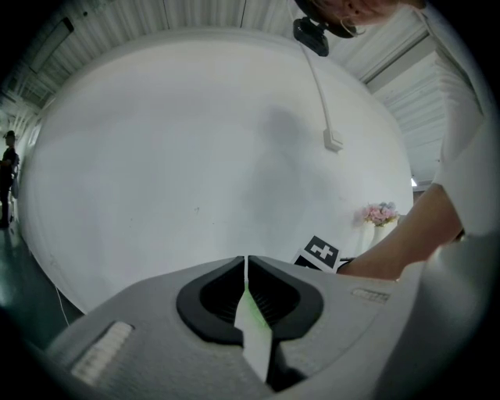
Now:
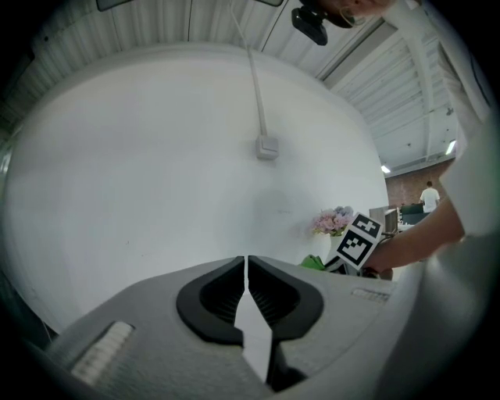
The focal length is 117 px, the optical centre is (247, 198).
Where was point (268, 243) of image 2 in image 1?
[328, 224]
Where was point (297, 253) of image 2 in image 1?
[347, 240]
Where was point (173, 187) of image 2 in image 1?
[256, 158]
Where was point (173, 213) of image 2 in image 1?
[256, 183]
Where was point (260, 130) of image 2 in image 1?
[326, 123]
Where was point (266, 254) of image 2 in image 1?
[326, 234]
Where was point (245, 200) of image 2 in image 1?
[316, 182]
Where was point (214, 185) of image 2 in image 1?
[293, 164]
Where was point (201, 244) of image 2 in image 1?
[278, 217]
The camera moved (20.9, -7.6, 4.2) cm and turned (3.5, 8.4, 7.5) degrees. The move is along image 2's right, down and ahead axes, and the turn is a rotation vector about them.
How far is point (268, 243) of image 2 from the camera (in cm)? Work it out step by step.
Same point in image 1: (328, 224)
Lens distortion: too large to triangulate
Depth ≈ 43.1 cm
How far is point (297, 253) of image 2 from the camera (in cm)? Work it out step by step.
Same point in image 1: (347, 240)
Lens distortion: too large to triangulate
Depth ≈ 46.2 cm
